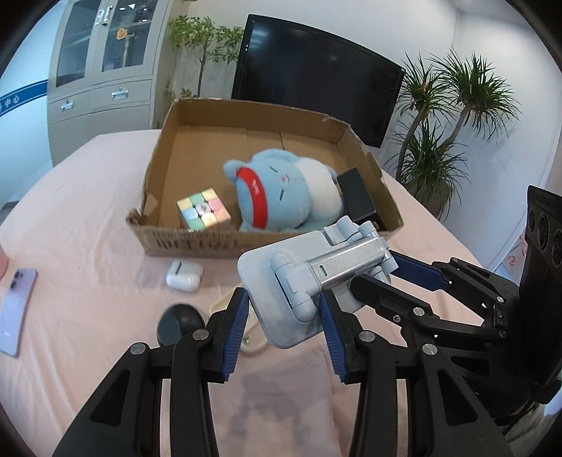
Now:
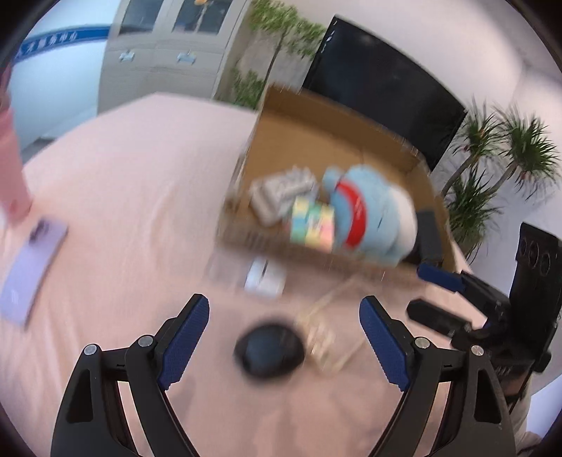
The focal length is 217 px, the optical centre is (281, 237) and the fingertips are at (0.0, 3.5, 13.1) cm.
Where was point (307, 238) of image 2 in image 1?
[205, 227]
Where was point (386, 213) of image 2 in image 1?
[288, 184]
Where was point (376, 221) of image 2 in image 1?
[277, 194]
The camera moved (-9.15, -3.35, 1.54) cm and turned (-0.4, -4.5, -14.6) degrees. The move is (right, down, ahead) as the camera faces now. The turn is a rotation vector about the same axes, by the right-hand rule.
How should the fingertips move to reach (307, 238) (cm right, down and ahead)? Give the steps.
In image 1: (205, 227)
Lens distortion: small
With the camera's turn undone = (205, 227) rotated by (0.4, 4.5, 14.6) degrees = (228, 209)
Parallax in x = 228 - 307 = -79 px
Pixels from centre = 228 - 281 = -53 px
Depth = (focal length * move right - pixels from centre * move ahead) / parallax = (217 * (-9.15) - (-53) * 1.54) / (-79) = (-1985.55 - (-81.62)) / (-79) = -1903.93 / (-79) = 24.1 cm
Right of the camera = (x - centre x) * depth / focal length = (307 - 281) * 24.1 / 217 = 2.9 cm
Down from the camera = (y - centre y) * depth / focal length = (238 - 237) * 24.1 / 217 = 0.1 cm
Offset = (right, down, depth) - fingertips = (2.9, 0.1, 24.1) - (0.0, 3.5, 13.1) = (2.9, -3.4, 11.0) cm
Is that point where the fingertips would close? no
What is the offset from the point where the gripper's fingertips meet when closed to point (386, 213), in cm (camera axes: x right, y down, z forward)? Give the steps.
In image 1: (288, 184)
Lens distortion: too large to triangulate
Depth by eye ≈ 25.9 cm
Right of the camera ≈ 13.7 cm
Down from the camera ≈ -3.1 cm
Offset = (right, down, depth) - fingertips = (13.7, -3.1, 25.9) - (0.0, 3.5, 13.1) = (13.7, -6.6, 12.8) cm
Is that point where the fingertips would close? no
